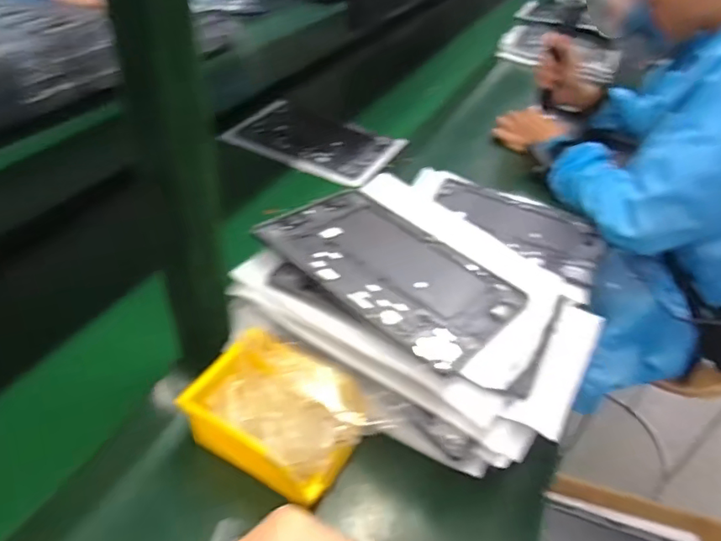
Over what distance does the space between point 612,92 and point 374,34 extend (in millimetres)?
641

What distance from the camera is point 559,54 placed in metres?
1.00

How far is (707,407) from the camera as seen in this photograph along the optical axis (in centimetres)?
125.3

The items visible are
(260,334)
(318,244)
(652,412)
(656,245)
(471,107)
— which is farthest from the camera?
(652,412)

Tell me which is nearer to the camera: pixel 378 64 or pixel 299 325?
pixel 299 325

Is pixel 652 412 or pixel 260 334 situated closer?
pixel 260 334

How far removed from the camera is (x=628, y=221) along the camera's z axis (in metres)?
0.77

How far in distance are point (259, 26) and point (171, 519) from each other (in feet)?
4.26

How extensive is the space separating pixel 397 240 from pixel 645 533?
1.974 ft

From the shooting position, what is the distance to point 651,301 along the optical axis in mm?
848

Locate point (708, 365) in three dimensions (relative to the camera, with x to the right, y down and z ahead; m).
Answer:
(0.601, 0.163, 0.913)

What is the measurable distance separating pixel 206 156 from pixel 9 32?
2.555 ft

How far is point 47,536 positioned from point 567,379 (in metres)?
0.47

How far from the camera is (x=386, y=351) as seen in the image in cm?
47.3

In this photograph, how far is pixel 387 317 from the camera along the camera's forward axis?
49.3 centimetres

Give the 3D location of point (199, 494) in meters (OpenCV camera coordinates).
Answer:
(-0.145, 0.202, 0.478)

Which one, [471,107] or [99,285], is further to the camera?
[471,107]

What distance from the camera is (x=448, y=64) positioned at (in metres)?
1.36

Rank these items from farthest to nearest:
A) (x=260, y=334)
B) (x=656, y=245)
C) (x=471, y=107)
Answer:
(x=471, y=107)
(x=656, y=245)
(x=260, y=334)

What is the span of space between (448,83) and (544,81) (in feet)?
0.95

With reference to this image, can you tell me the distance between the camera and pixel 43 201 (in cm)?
80.8

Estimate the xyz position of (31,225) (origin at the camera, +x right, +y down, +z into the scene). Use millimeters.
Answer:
(-493, -67, 793)

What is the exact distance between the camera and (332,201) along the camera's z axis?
2.058ft
